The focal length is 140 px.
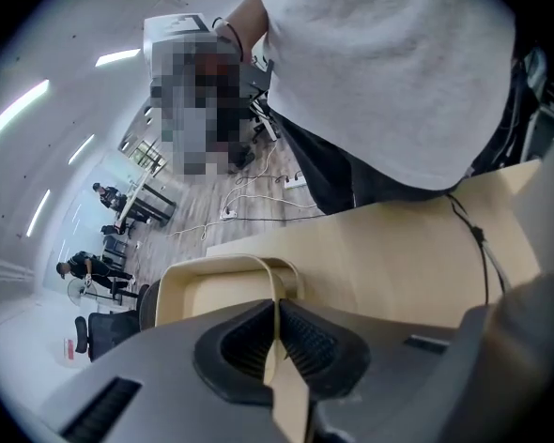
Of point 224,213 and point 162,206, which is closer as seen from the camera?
point 224,213

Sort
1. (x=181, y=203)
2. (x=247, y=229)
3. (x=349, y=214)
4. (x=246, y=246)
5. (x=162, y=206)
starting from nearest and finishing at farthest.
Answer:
(x=349, y=214) → (x=246, y=246) → (x=247, y=229) → (x=181, y=203) → (x=162, y=206)

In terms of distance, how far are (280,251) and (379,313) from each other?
0.511ft

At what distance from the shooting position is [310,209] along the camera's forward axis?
1117 millimetres

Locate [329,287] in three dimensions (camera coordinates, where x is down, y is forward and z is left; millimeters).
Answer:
(83, 162, -66)

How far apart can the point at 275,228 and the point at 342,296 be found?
3.410ft

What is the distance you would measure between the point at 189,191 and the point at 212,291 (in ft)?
8.614

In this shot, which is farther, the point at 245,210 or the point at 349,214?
the point at 245,210

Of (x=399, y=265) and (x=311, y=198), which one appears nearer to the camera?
(x=399, y=265)

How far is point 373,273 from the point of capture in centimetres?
14.7

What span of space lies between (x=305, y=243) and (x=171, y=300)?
0.209 metres

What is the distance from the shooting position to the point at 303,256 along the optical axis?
0.194 metres

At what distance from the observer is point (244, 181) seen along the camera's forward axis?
5.412ft

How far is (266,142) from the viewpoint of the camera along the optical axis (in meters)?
1.878

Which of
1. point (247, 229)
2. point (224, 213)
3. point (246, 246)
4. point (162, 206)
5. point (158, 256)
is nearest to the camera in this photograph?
point (246, 246)

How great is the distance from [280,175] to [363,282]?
1.406 m

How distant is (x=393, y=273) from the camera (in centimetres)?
13.6

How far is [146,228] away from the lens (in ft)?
8.496

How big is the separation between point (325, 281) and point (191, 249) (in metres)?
1.816

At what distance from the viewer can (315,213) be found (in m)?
1.082

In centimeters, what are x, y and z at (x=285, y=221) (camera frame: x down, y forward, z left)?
(-0.4, 117.3, -7.4)

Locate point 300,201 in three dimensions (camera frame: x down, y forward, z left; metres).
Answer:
(-0.172, 1.189, -0.203)

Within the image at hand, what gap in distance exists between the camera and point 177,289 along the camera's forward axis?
0.161 m
